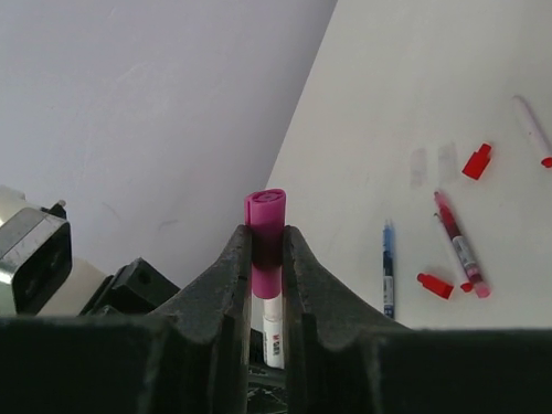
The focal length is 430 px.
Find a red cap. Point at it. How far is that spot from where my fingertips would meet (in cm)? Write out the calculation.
Where the fingertips would meet: at (268, 232), depth: about 14.9 cm
Red cap: at (433, 283), depth: about 39.1 cm
Ahead = object depth - fingertip depth = 39.1 - 14.9 = 24.2 cm
Right of the fingertips: about 14.7 cm
Down from the fingertips: about 7.4 cm
Total distance = sqrt(ahead^2 + right^2 + down^2) = sqrt(24.2^2 + 14.7^2 + 7.4^2) = 29.3 cm
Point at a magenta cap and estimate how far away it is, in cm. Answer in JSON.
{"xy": [264, 205], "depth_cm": 13.6}
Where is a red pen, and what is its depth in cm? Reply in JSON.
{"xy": [467, 261], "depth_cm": 37.5}
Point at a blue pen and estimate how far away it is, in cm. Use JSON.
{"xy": [389, 294], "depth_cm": 43.3}
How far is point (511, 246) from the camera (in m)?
0.355
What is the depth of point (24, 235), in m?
0.194
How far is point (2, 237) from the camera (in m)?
0.190
